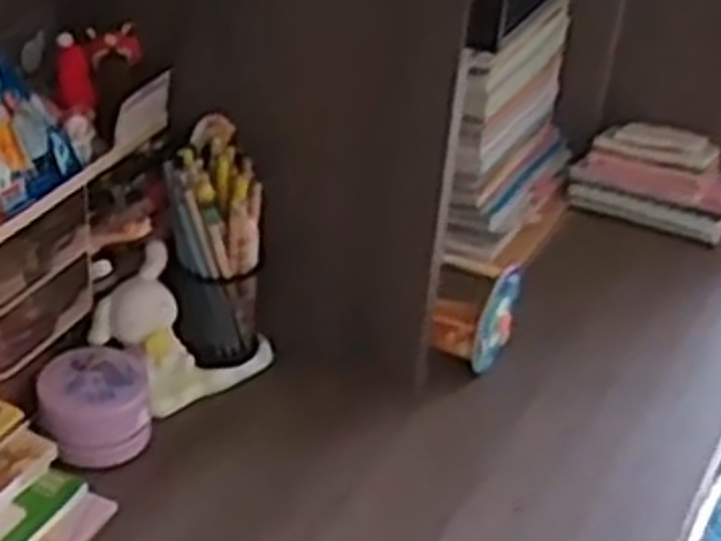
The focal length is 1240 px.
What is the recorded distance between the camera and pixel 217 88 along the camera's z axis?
94.1cm

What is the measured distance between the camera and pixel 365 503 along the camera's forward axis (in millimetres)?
858

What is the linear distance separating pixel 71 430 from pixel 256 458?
5.24 inches

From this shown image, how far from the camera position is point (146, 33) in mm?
933

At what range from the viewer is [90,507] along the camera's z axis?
2.739 ft

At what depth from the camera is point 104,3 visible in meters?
0.930

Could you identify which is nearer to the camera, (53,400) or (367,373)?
(53,400)

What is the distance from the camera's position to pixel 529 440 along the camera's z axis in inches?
36.59

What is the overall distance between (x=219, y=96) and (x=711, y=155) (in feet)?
1.566

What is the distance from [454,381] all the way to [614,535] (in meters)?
0.180

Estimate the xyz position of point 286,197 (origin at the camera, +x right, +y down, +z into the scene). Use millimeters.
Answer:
(-57, -55, 952)

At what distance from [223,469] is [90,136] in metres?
0.256

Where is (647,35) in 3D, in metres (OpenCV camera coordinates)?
(0.251, -0.208, 1.194)

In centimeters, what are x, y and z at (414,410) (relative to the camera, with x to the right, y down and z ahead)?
(3.9, 10.5, 94.4)

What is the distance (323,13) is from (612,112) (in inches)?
17.78

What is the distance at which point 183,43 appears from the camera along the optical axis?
934mm

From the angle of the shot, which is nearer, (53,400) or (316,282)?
(53,400)

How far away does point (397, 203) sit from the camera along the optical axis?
0.910 m

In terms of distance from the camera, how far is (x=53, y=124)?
0.860m

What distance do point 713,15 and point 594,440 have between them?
427 mm
